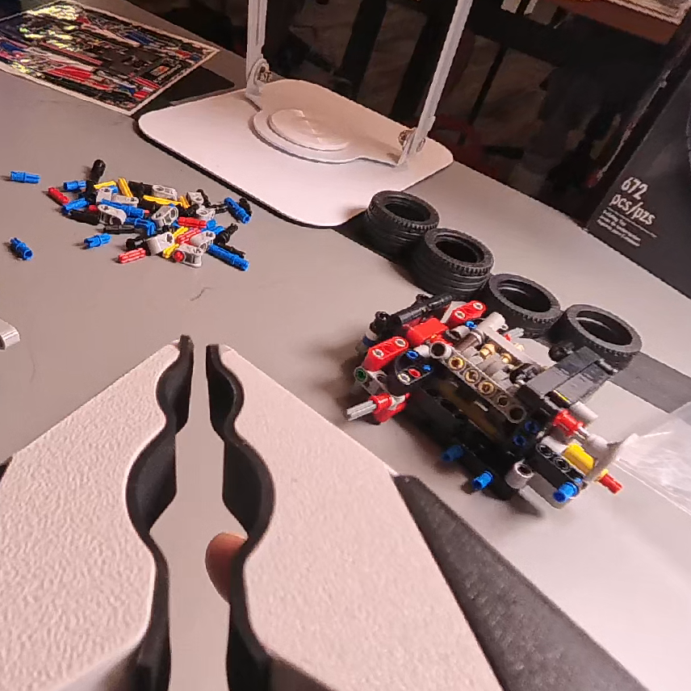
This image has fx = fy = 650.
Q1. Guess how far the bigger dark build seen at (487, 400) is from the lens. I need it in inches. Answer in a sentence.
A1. It's about 11.2 inches away.

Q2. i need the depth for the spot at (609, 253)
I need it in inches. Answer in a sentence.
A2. The spot at (609, 253) sits about 20.4 inches away.

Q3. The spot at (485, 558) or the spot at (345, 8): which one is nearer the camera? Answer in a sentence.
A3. That's the spot at (485, 558).

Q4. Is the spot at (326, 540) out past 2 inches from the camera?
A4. yes

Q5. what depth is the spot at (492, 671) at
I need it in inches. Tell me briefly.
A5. Maybe 2.7 inches.

